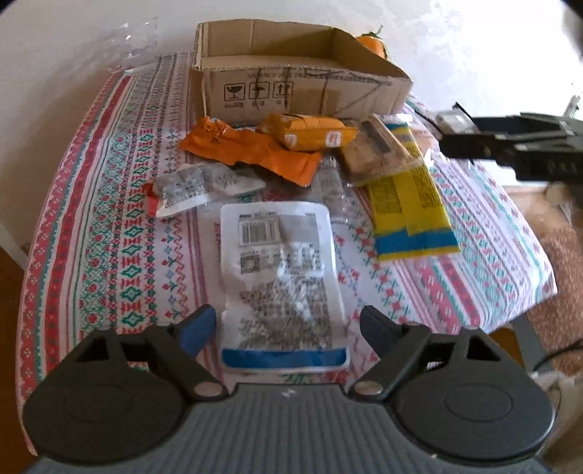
Q1. Between the yellow packet at pixel [412, 212] and the white packet at pixel [280, 277], which has the larger pixel column number, counting from the image's left edge: the yellow packet at pixel [412, 212] or the white packet at pixel [280, 277]?
A1. The yellow packet.

Q2. If the arm must stay on the far side of the yellow packet at pixel [412, 212] from the flat orange wrapper, which side of the yellow packet at pixel [412, 212] should it be on, left or right?
A2. Right.

